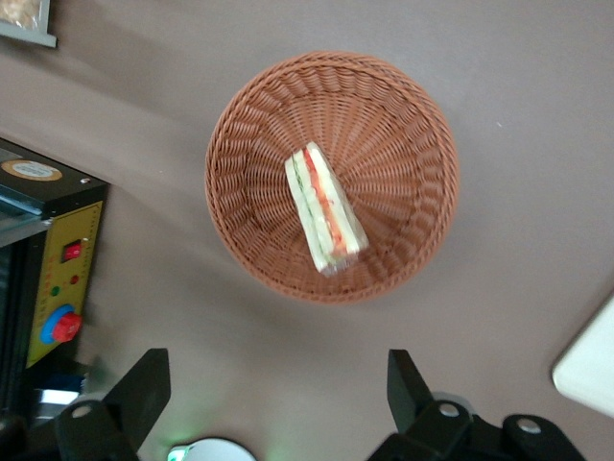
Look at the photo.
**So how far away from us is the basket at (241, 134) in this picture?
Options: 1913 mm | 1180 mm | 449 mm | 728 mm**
449 mm

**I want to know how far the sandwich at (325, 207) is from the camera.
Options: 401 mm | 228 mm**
401 mm

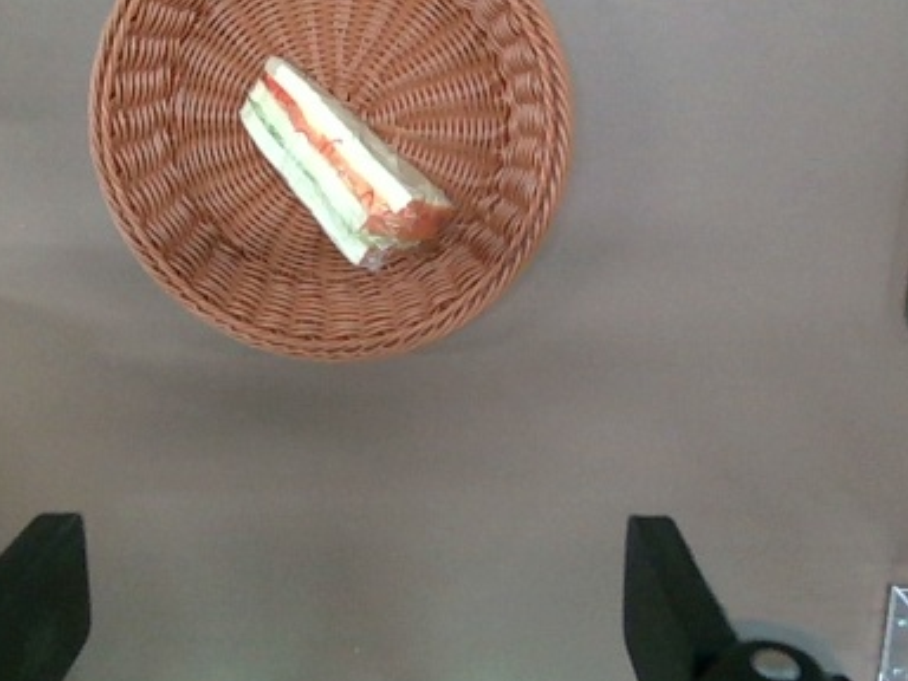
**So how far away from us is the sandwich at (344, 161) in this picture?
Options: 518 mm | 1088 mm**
518 mm

